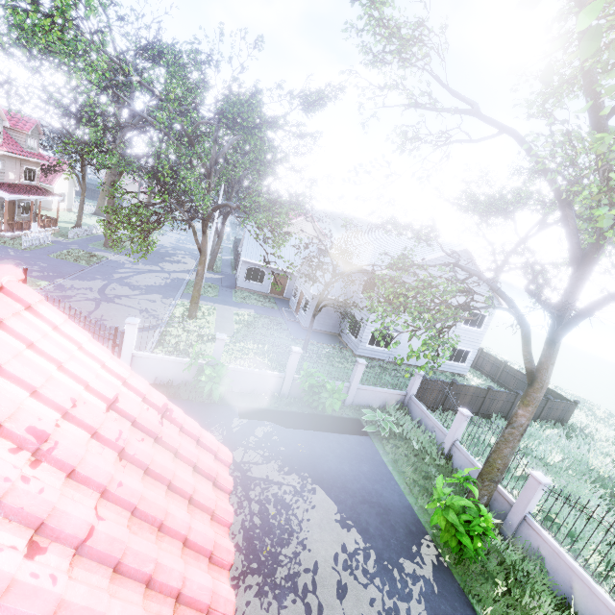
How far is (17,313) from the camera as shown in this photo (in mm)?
3783

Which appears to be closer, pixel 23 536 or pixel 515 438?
pixel 23 536

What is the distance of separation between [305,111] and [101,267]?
19.6 m

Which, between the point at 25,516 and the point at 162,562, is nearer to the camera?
the point at 25,516

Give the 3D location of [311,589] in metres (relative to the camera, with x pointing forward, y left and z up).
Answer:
(7.02, -0.10, -6.44)

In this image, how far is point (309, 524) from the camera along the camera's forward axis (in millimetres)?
8570

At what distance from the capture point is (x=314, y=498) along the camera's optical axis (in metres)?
9.45

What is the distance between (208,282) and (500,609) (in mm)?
28415

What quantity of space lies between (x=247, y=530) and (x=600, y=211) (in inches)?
378

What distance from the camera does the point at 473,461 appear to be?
1177 cm

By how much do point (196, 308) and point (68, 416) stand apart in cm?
1709

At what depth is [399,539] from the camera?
29.3 ft

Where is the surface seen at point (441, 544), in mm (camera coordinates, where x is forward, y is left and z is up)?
(9094, -3964, -7005)

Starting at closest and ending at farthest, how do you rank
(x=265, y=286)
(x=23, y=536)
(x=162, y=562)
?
1. (x=23, y=536)
2. (x=162, y=562)
3. (x=265, y=286)

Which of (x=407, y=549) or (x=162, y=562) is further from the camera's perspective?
(x=407, y=549)

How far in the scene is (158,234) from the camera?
48469mm

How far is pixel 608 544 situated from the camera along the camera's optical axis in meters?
10.9

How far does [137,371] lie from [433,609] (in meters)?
11.9

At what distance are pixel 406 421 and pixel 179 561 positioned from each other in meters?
13.2

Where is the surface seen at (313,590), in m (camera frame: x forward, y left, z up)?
(7.02, -0.14, -6.46)

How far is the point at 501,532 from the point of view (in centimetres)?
1017

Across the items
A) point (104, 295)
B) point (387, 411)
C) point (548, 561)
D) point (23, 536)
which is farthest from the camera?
point (104, 295)

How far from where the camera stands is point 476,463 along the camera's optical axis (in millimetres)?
11633
